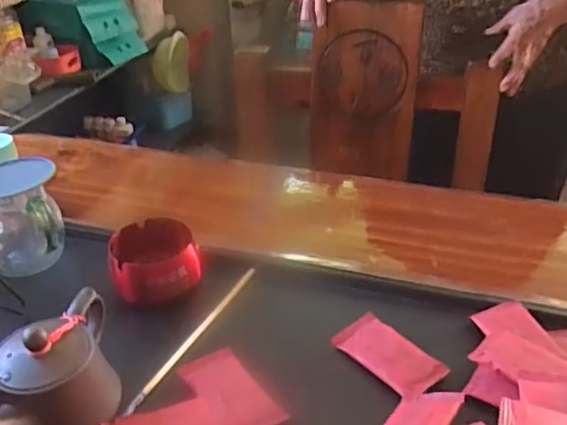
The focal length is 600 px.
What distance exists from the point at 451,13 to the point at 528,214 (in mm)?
419

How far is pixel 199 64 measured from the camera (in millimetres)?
2216

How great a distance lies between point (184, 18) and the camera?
2143mm

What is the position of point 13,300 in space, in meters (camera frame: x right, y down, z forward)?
(-0.248, 0.081, 0.550)

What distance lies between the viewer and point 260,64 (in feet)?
3.13

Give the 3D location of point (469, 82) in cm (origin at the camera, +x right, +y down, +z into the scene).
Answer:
(28.0, -19.6, 90.1)

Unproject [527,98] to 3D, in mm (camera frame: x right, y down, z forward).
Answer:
(409, -192, 1007)

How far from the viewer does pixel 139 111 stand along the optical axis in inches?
82.69

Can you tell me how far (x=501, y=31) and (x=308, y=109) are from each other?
31.6cm

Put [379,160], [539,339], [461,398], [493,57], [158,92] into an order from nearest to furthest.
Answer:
[461,398]
[539,339]
[493,57]
[379,160]
[158,92]

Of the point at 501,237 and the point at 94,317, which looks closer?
the point at 94,317

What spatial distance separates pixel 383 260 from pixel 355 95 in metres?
0.41

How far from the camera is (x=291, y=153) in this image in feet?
3.29

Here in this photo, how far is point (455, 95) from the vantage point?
920 millimetres

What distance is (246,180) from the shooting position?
0.76m

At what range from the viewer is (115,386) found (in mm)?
450

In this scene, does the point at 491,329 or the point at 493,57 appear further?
the point at 493,57

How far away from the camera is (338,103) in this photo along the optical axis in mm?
956

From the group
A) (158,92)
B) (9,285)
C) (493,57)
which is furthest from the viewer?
(158,92)

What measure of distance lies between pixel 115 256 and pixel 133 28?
4.878 feet

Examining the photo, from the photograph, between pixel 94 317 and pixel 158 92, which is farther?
pixel 158 92

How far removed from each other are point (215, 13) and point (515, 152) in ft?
4.56

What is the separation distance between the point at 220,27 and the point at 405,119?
54.13 inches
